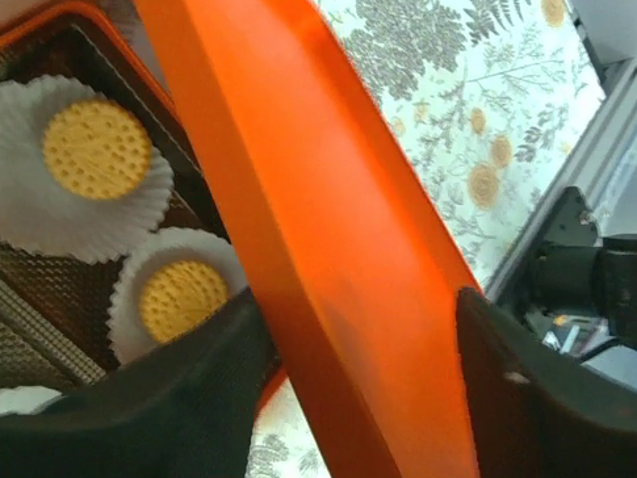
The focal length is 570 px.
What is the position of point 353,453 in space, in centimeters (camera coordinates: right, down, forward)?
(0.8, 4.7, 12.6)

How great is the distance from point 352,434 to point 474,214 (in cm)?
37.0

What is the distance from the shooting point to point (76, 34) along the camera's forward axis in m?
0.257

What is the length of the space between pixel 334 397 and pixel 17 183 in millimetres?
206

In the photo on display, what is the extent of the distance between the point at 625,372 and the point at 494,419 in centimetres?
60.4

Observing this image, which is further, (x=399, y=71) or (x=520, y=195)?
(x=520, y=195)

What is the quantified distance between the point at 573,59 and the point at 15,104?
20.31 inches

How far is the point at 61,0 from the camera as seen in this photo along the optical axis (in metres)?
0.263

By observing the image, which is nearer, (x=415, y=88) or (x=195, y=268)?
(x=195, y=268)

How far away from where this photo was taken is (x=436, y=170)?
443mm

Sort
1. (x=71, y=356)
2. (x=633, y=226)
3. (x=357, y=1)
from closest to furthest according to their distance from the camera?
(x=71, y=356)
(x=357, y=1)
(x=633, y=226)

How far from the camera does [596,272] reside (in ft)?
1.484

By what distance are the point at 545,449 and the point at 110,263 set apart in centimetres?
25.4

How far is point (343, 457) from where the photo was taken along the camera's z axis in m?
0.127

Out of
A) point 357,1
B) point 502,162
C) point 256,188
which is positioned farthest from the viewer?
point 502,162

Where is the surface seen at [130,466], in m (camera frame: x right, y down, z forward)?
(-0.021, 0.026, 0.066)

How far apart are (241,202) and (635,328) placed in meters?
0.380

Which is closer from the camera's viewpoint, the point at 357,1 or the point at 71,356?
the point at 71,356

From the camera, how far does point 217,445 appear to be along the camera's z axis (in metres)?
0.102

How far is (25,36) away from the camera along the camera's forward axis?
0.788 feet

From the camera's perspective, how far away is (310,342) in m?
0.126

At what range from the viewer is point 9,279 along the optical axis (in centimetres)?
26.0

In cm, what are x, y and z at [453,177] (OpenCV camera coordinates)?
(11.2, -5.0, 45.5)
